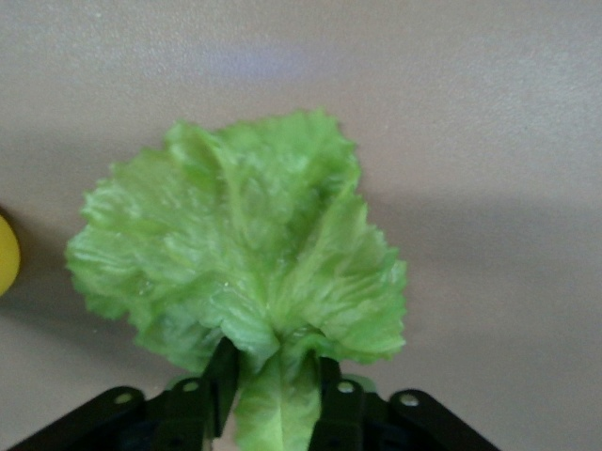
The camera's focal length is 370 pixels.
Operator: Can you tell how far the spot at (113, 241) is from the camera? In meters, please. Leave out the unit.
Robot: 0.126
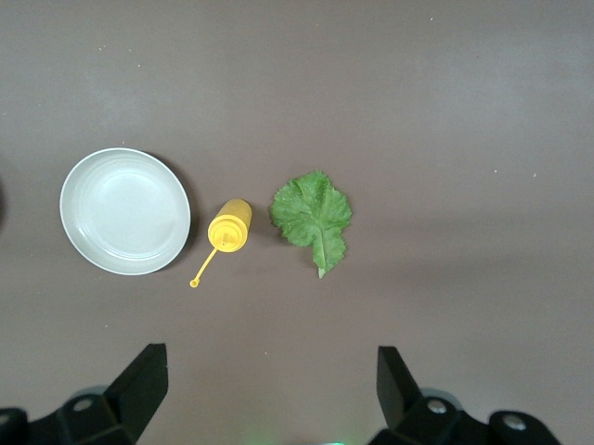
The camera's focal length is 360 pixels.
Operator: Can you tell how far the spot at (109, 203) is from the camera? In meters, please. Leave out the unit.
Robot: 0.561
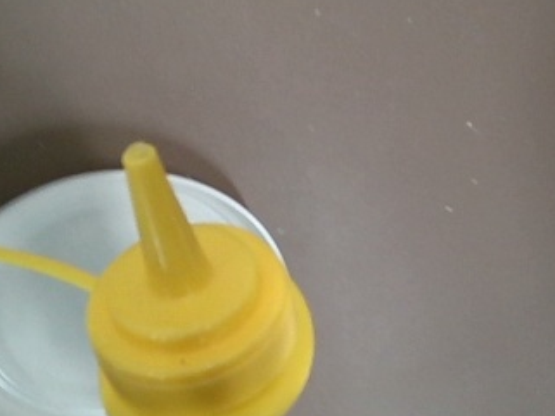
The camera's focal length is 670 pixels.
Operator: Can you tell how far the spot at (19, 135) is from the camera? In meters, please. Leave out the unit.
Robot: 0.336
